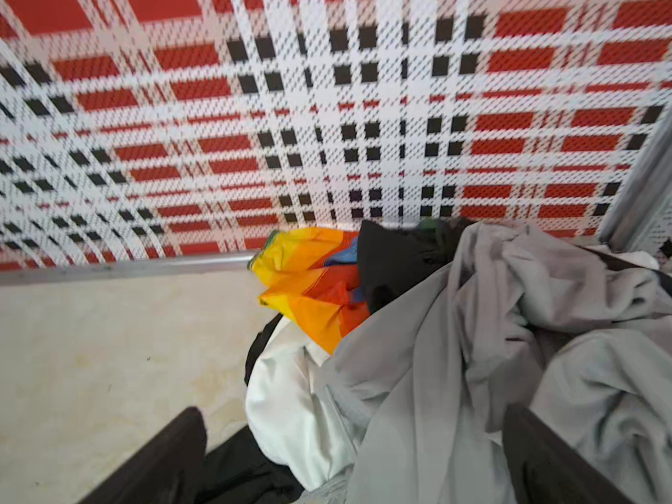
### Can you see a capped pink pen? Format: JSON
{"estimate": false}

### Looking at this photo, what's the depth of the white garment at column 291, row 410 in cm? Round it. Format: JSON
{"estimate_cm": 29}

